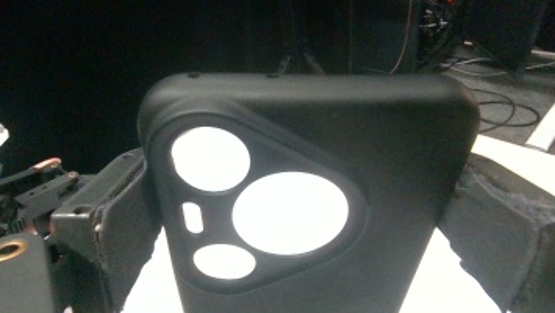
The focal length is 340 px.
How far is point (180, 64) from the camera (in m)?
1.211
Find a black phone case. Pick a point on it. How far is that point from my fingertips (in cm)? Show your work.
Where the fingertips would meet: at (290, 166), depth ≈ 11.2 cm
Black phone case: at (308, 218), depth ≈ 8.3 cm
Ahead = object depth − fingertip depth = 8.3 − 11.2 = -2.9 cm
Right of the fingertips ≈ 0.2 cm
Down from the fingertips ≈ 1.1 cm
Straight-line distance = √(ahead² + right² + down²) = √((-2.9)² + 0.2² + 1.1²) = 3.1 cm
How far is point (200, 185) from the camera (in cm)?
7.9
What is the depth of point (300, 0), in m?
1.449
